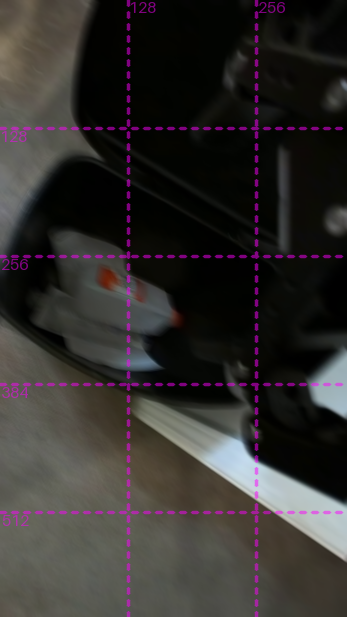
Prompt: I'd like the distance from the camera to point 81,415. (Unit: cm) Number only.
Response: 97.2

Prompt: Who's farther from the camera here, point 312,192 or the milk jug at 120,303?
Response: milk jug at 120,303

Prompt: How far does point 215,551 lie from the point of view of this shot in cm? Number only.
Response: 109.7

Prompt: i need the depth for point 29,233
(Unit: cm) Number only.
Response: 47.7

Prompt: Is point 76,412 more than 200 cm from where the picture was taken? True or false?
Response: false

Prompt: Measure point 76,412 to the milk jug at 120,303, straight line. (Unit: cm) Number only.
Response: 38.6

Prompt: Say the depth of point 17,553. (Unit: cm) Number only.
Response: 88.1

